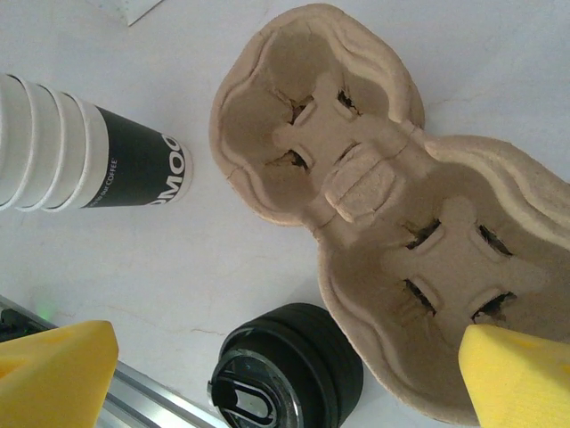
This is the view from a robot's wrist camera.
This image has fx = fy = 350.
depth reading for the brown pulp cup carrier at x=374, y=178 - 0.16 m.
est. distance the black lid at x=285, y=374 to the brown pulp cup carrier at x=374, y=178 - 0.12 m.
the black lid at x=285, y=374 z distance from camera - 0.20 m.
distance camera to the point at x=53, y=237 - 0.46 m.
